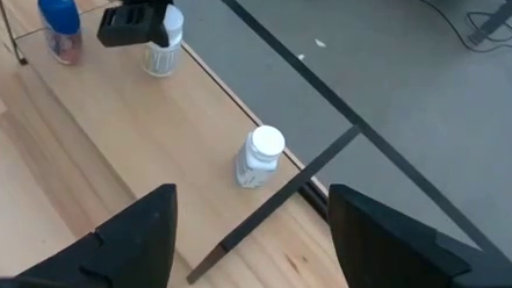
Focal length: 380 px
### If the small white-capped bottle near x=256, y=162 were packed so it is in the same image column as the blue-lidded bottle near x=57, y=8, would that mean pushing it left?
Yes

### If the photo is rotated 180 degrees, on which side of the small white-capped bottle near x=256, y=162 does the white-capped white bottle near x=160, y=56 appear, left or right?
Right

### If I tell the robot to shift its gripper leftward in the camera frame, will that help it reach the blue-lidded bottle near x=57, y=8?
Yes

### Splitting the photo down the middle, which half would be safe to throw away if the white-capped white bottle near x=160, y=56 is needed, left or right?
Right

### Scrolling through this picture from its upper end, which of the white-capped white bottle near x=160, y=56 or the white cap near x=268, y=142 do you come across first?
The white-capped white bottle

